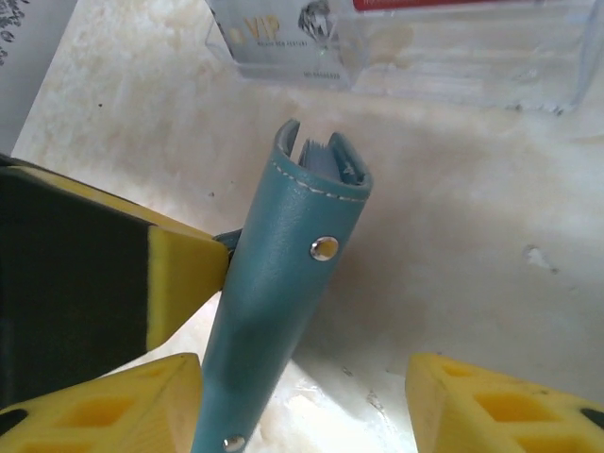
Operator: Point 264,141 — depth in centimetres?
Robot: 22.0
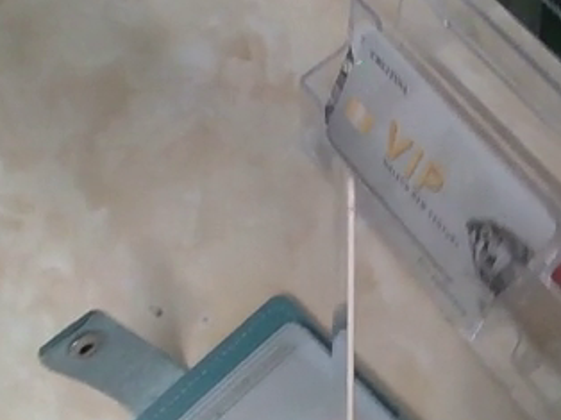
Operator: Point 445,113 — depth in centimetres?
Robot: 20.7
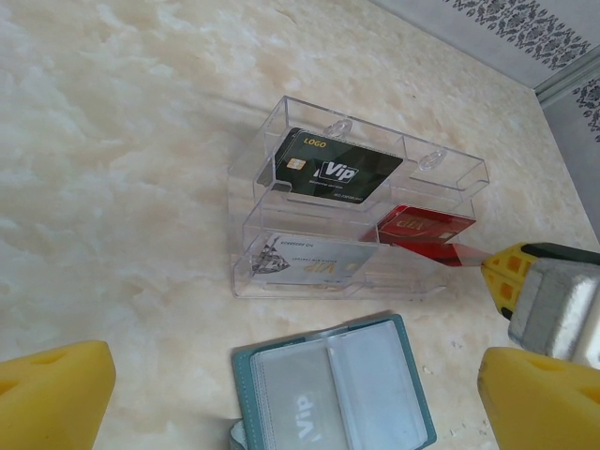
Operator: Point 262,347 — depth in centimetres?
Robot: 25.3
